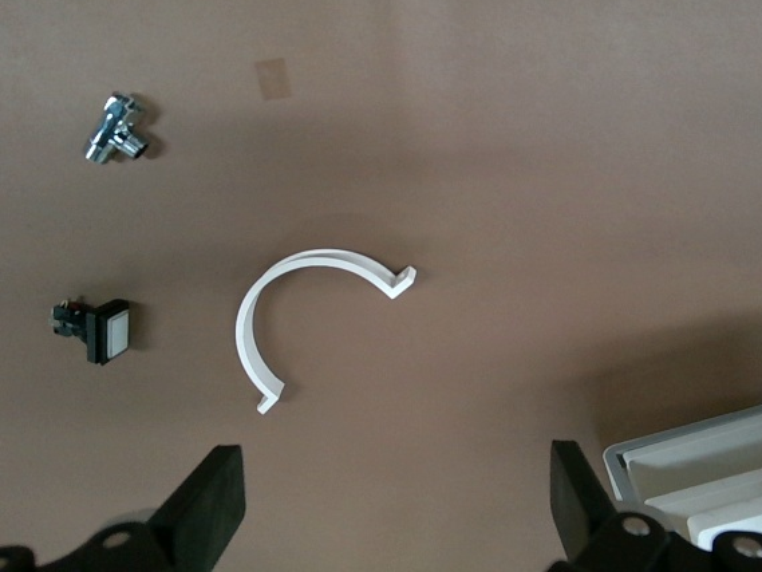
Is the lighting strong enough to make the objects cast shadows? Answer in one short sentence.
Yes, the objects cast soft shadows on the brown surface.
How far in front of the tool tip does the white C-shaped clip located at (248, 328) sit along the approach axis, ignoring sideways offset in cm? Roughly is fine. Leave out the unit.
30
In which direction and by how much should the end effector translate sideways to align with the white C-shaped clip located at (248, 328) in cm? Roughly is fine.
left: 16
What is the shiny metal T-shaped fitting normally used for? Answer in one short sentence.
It is normally used to join pipes or hoses in plumbing.
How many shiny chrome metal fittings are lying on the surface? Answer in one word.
One
